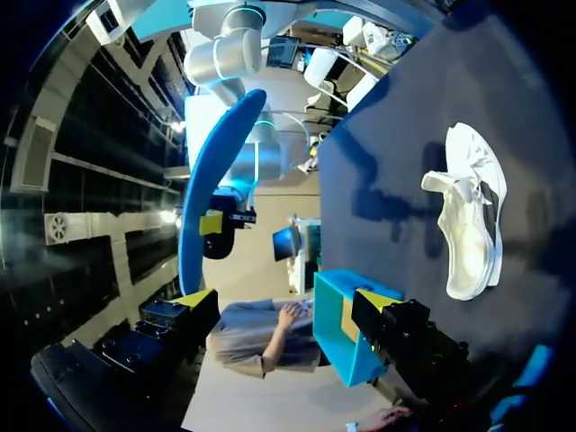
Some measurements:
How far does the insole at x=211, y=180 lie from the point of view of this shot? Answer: About 0.185 m.
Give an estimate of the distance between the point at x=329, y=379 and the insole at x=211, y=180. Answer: About 2.250 m.
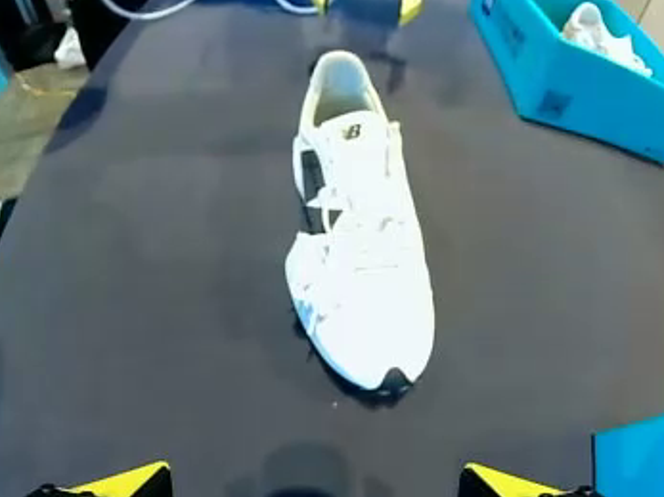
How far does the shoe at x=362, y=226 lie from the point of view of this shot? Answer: About 0.291 m.
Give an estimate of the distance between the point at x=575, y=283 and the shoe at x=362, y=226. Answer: About 0.248 m.
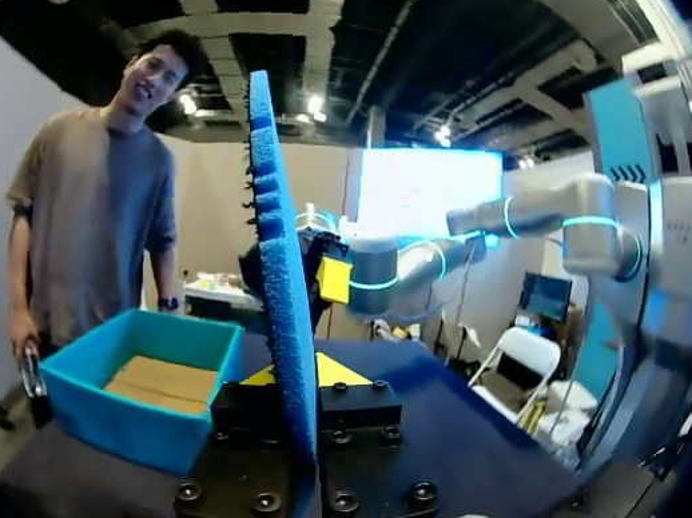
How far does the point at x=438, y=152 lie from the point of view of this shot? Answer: About 1.830 m.
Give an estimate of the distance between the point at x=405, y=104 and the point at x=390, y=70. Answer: About 1.026 m.
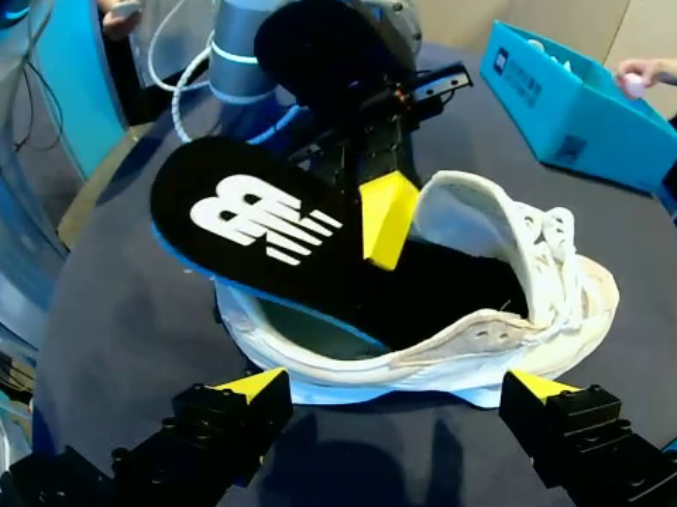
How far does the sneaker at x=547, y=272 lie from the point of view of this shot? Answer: About 0.138 m.
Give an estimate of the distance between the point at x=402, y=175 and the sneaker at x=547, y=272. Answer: About 0.101 m.
